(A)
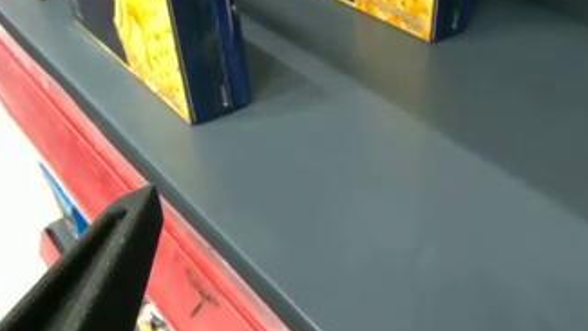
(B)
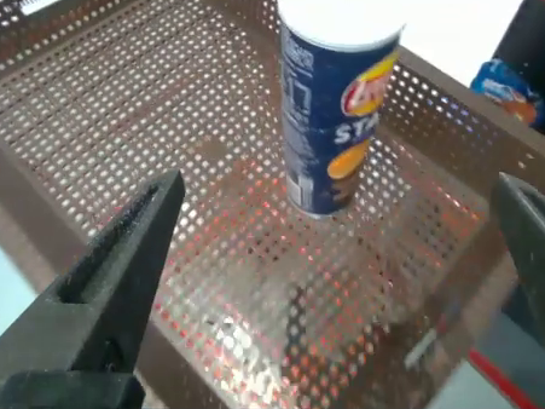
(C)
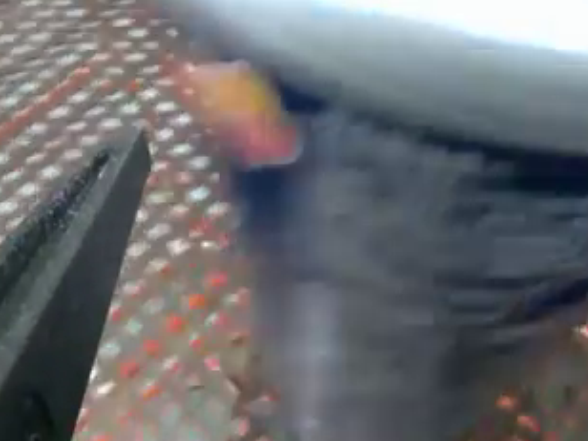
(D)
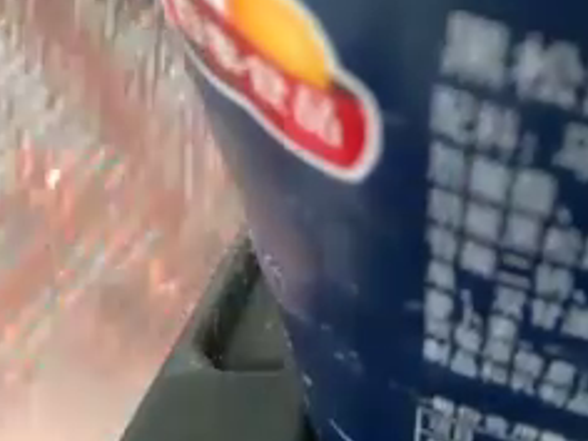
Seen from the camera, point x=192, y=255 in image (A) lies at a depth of 24 centimetres.
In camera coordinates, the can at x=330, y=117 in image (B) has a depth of 25 centimetres.
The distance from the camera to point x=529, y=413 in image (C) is 23 centimetres.
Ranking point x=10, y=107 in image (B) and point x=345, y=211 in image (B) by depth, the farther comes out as point x=10, y=107 in image (B).
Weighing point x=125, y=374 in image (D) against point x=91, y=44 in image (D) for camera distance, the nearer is point x=125, y=374 in image (D).
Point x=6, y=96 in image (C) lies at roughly 30 centimetres from the camera.
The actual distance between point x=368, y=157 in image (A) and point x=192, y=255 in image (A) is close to 9 centimetres.
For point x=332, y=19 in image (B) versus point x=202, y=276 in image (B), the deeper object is point x=202, y=276 in image (B).
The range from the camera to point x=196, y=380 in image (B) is 33 centimetres.
